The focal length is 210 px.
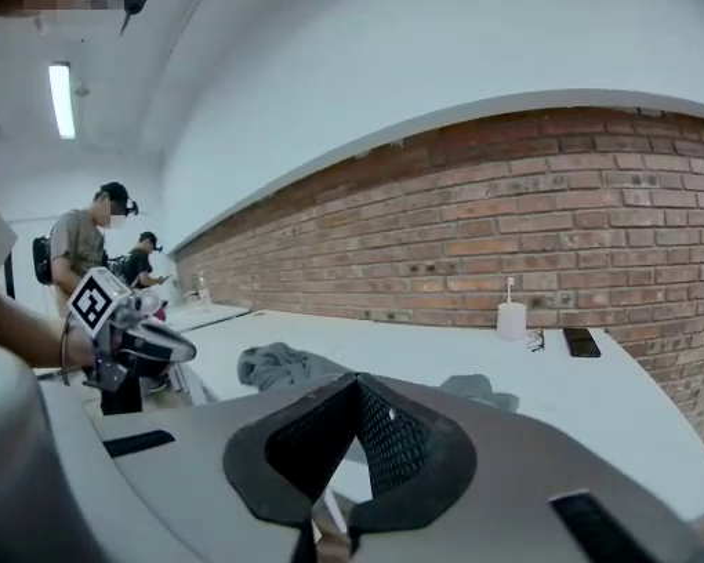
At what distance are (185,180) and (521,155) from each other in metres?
2.600

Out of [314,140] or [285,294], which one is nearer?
[314,140]

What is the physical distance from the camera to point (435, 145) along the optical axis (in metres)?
0.598

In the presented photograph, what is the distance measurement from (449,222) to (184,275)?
325.5 centimetres

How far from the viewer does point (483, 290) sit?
59.8cm

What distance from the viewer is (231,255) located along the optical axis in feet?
4.879

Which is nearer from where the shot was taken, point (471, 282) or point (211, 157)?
point (471, 282)

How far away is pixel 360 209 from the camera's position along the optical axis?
801mm

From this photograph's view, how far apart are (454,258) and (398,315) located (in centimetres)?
29.7

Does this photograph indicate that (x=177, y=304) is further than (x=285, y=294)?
Yes

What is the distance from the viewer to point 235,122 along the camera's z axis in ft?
3.320

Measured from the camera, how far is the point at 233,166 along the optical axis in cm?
106.4

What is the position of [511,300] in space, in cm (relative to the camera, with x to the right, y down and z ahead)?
(49.4, 6.1, 55.2)

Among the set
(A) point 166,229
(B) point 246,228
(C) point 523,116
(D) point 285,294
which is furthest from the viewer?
(A) point 166,229

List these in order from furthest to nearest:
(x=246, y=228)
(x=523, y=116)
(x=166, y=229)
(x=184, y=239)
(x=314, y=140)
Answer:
(x=166, y=229) > (x=184, y=239) > (x=246, y=228) > (x=314, y=140) > (x=523, y=116)

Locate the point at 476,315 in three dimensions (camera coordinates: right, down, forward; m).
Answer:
(0.409, 0.113, 0.620)

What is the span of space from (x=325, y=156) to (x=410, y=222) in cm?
40.6

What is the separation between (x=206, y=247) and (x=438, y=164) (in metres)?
2.100

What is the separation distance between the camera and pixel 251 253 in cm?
130.1

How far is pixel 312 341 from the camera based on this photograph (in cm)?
71.5

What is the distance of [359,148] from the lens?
66.7cm

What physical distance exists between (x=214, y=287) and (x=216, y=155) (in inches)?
46.14

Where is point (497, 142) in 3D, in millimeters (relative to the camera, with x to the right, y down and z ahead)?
(449, -427, 487)
